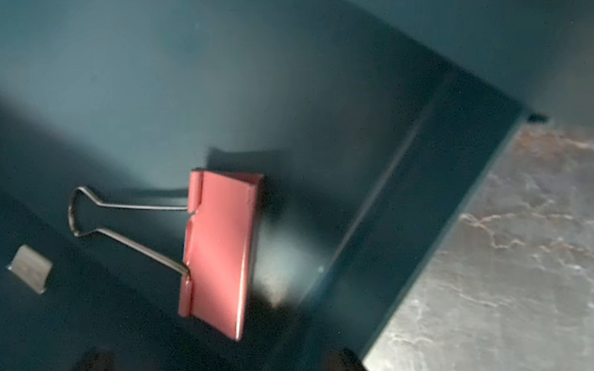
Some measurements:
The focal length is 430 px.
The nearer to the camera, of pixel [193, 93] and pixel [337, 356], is pixel [337, 356].
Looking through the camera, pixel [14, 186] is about 16.4 centimeters away.
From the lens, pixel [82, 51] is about 15.6 centimeters away.
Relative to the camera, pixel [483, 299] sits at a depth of 17.0 centimeters.
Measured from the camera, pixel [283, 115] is 16.0 centimeters away.
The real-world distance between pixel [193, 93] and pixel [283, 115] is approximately 3.6 centimeters.
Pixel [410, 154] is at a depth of 15.6 centimeters.
